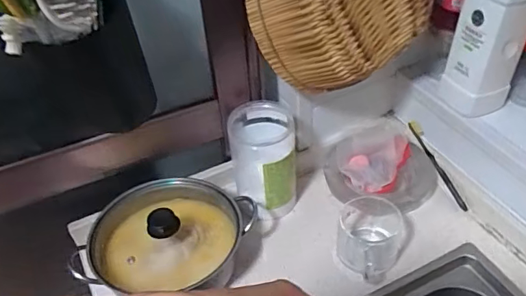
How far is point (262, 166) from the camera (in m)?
0.715
